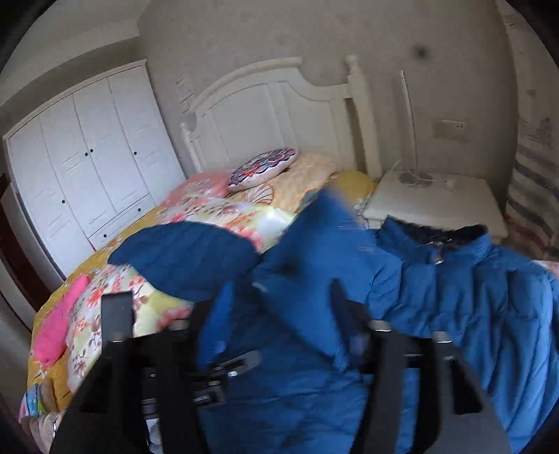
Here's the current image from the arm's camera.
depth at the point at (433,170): 75.8 cm
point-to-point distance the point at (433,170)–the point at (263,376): 98.8 cm
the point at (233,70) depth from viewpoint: 102.5 cm
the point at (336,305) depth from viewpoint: 10.6 cm
